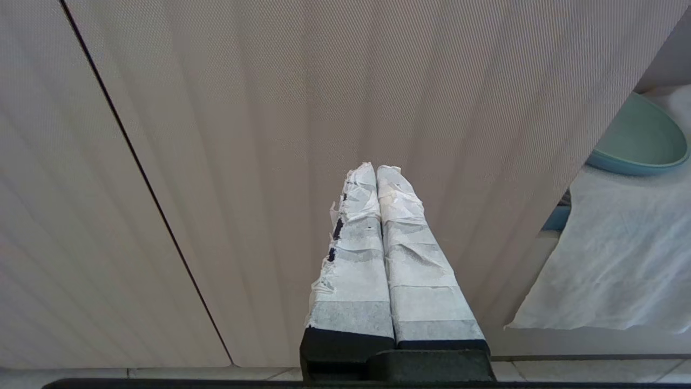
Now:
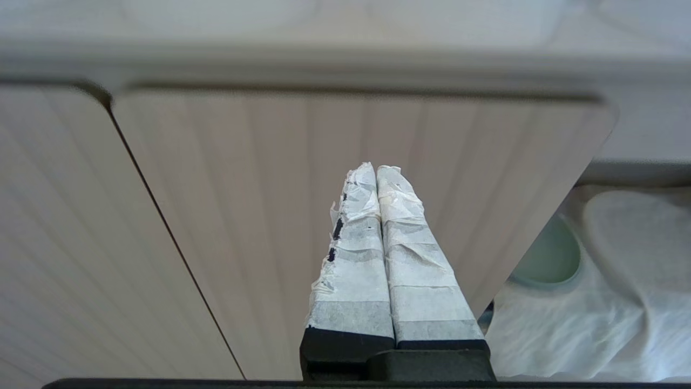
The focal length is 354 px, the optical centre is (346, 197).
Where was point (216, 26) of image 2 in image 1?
out of view
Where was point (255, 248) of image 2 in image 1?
out of view
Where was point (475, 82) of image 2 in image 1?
out of view
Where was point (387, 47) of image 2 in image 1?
out of view
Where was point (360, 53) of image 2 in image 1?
out of view
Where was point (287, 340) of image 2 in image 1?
[273, 247]
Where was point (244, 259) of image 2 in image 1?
[186, 18]
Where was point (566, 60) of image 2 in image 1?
out of view
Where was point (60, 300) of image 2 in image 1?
out of view
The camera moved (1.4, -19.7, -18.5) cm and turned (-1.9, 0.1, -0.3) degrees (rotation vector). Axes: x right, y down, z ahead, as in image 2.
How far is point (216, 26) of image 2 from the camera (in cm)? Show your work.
Same point in image 1: out of view, so can't triangulate
Depth ≈ 24.8 cm
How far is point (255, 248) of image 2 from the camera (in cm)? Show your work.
Same point in image 1: out of view, so can't triangulate
Depth ≈ 39.5 cm
